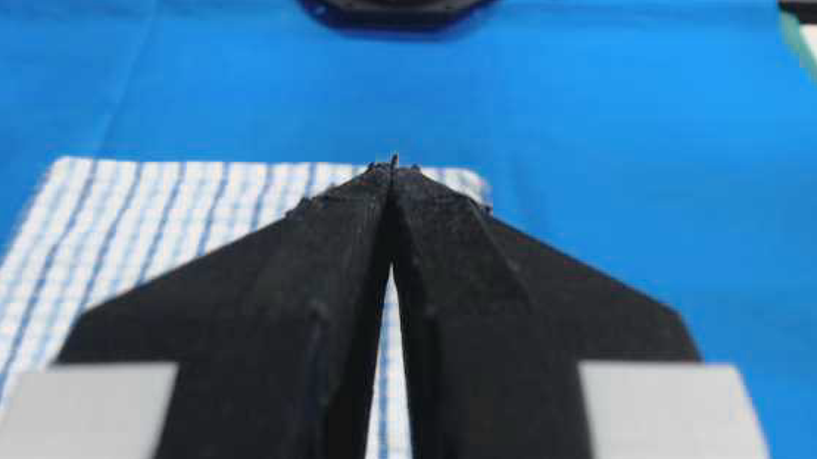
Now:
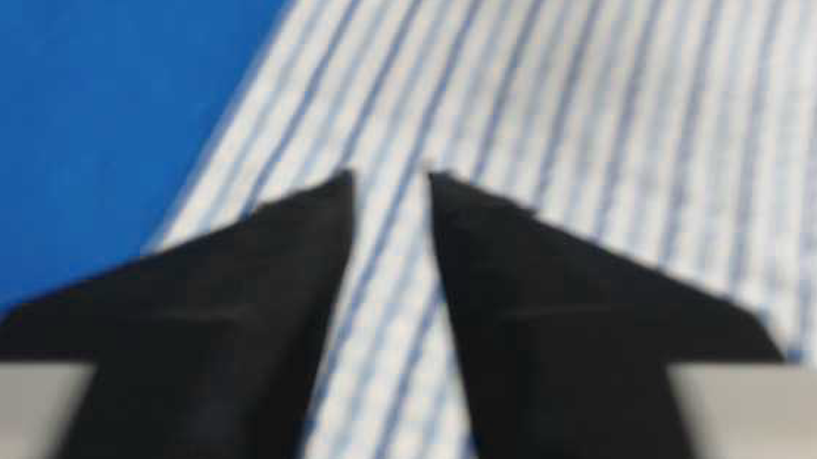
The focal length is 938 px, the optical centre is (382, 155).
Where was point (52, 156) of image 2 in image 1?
out of view
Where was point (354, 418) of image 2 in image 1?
out of view
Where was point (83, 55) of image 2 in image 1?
out of view
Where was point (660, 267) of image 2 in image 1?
moved
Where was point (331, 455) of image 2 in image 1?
out of view
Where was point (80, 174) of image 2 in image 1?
out of view
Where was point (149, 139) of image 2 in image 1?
out of view
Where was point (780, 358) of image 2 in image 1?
on the gripper
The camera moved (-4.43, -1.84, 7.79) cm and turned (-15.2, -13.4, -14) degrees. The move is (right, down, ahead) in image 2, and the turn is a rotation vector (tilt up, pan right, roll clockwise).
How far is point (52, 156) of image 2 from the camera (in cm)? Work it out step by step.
Same point in image 1: out of view, so can't triangulate
Estimated depth ≈ 37.3 cm
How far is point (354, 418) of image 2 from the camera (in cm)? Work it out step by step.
Same point in image 1: out of view, so can't triangulate
Estimated depth ≈ 30.6 cm
